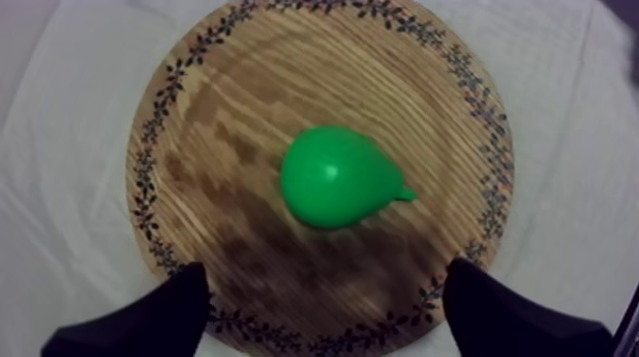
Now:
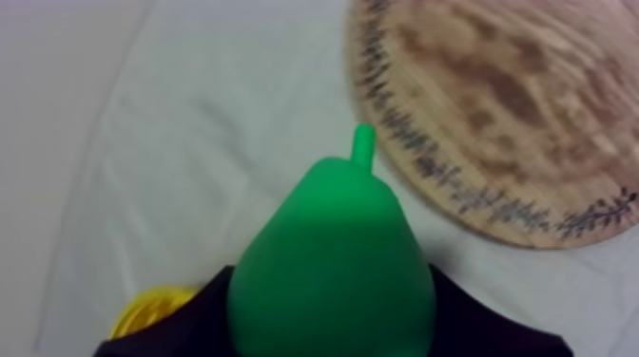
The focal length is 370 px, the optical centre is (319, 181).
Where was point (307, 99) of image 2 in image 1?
[103, 222]
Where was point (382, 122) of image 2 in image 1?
[154, 250]
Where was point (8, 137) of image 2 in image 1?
out of view
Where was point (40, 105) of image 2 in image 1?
out of view
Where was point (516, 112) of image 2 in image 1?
[273, 239]
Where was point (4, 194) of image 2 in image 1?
out of view
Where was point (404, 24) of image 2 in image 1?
[169, 152]
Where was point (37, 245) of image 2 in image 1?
out of view
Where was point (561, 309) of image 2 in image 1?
out of view
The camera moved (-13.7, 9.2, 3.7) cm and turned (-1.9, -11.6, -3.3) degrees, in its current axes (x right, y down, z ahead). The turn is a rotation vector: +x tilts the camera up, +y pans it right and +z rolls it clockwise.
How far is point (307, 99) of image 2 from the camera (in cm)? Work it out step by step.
Same point in image 1: (103, 222)
Lens distortion: too large to triangulate
Estimated depth: about 32.0 cm
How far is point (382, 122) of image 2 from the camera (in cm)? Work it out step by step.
Same point in image 1: (154, 250)
Lens distortion: too large to triangulate
Estimated depth: about 28.9 cm
